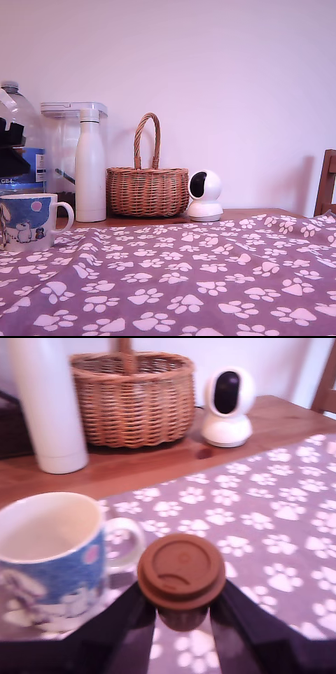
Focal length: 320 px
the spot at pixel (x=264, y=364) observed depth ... 71.9 cm
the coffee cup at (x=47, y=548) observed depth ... 27.6 cm
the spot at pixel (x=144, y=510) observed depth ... 37.1 cm
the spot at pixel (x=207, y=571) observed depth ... 10.7 cm
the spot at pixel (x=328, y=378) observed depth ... 70.8 cm
